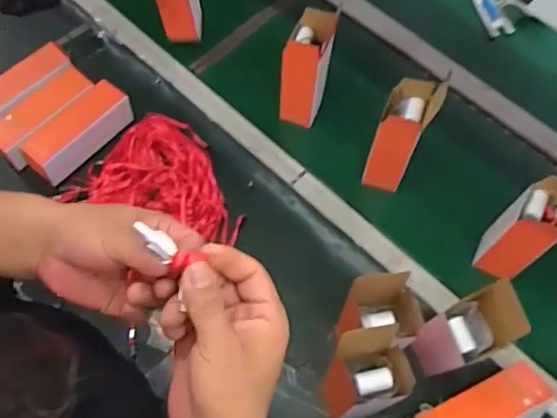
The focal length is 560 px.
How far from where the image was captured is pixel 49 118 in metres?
0.88

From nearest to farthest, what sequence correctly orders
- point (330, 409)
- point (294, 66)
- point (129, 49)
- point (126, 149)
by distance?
1. point (330, 409)
2. point (294, 66)
3. point (126, 149)
4. point (129, 49)

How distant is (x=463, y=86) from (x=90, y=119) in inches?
25.74

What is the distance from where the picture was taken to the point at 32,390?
37.2 cm

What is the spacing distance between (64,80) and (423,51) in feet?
2.07

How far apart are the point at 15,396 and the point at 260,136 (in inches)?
25.96

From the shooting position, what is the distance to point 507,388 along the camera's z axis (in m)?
0.72

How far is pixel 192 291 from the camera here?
36.4 cm

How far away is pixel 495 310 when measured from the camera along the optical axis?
640 millimetres

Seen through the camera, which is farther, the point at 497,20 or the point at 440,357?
the point at 497,20

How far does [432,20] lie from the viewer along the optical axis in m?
1.17

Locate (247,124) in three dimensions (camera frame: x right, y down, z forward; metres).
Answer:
(-0.053, -0.144, 0.958)

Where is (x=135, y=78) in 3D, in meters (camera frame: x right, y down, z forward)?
(-0.252, -0.230, 0.984)

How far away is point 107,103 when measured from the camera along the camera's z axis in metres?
0.91

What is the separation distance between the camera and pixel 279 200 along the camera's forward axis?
89.2 centimetres

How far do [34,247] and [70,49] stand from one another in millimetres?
702

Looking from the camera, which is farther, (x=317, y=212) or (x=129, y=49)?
(x=129, y=49)

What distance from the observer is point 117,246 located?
0.40 meters

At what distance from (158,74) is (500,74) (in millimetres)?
668

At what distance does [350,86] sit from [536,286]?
471 millimetres

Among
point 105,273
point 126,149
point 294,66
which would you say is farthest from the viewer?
point 126,149

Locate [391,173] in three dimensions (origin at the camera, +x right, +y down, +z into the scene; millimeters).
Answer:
(174, -55, 876)

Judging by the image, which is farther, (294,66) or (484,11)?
(484,11)
